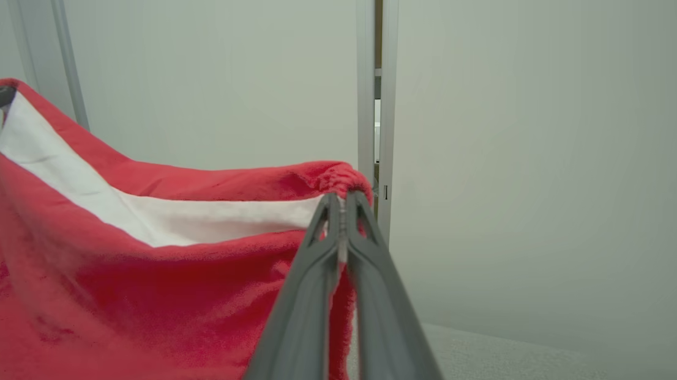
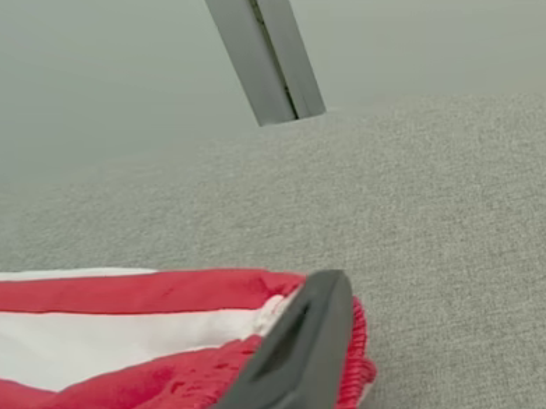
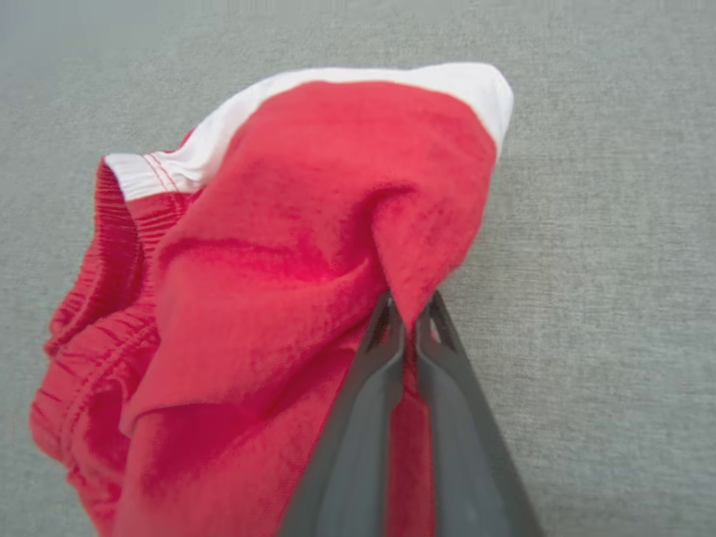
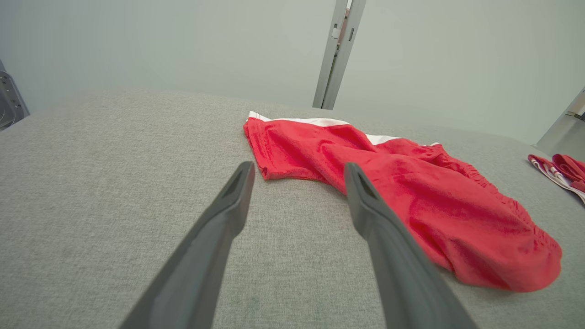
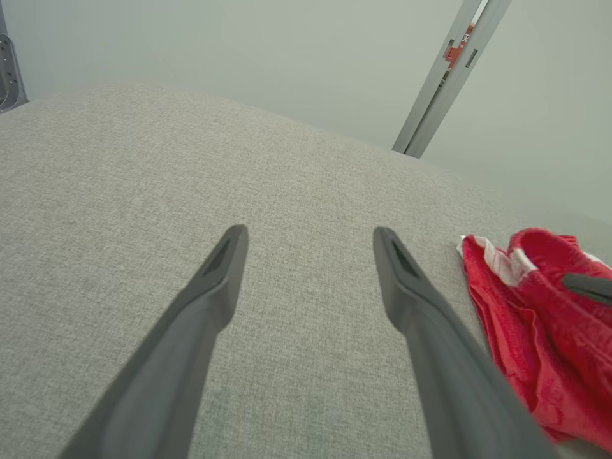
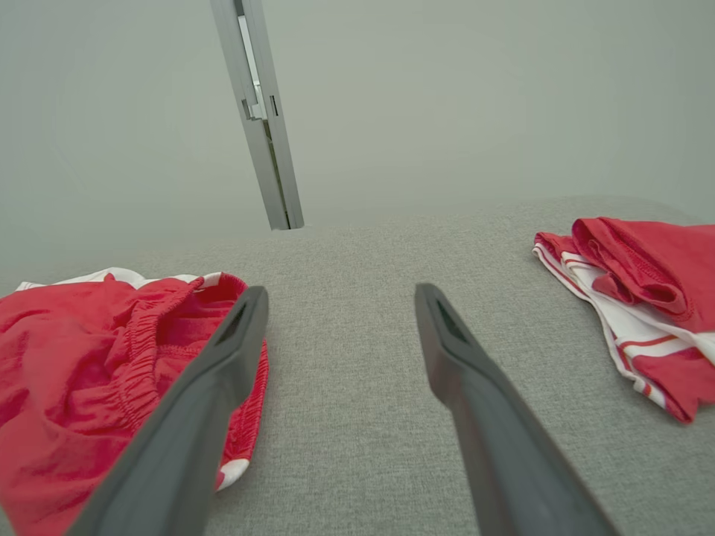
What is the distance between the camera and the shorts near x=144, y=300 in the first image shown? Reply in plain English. It's about 15.5 centimeters away.
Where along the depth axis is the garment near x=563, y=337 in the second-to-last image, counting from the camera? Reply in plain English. About 18.8 centimeters from the camera.
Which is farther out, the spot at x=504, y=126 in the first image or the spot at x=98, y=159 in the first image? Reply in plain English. The spot at x=504, y=126 in the first image is more distant.
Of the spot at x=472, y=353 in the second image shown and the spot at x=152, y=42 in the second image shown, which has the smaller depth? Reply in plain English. The spot at x=472, y=353 in the second image shown sits closer.
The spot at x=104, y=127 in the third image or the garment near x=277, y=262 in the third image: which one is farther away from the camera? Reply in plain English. It's the spot at x=104, y=127 in the third image.
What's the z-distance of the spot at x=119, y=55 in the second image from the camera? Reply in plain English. About 76.2 centimeters from the camera.
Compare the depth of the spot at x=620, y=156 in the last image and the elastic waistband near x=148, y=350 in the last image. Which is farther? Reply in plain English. The farther one is the spot at x=620, y=156 in the last image.
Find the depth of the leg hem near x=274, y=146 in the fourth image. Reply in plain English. I'd estimate 28.4 centimeters.
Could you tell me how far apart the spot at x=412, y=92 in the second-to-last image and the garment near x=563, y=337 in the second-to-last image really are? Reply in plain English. About 60.6 centimeters, straight-line.
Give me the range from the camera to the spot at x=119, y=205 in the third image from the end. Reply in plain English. I'd estimate 19.5 centimeters.
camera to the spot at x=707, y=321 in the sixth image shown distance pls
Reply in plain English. The camera is 23.5 centimeters from the spot at x=707, y=321 in the sixth image shown.
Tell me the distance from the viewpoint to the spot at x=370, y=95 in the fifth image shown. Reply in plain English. Around 68.1 centimeters.
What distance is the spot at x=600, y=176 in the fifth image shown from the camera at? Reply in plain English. 72.6 centimeters, roughly.
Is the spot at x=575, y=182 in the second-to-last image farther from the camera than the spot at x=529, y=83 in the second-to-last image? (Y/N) Y
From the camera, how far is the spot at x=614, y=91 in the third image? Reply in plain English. It's roughly 16.2 centimeters from the lens.
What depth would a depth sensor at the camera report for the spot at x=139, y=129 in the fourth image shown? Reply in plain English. About 29.0 centimeters from the camera.
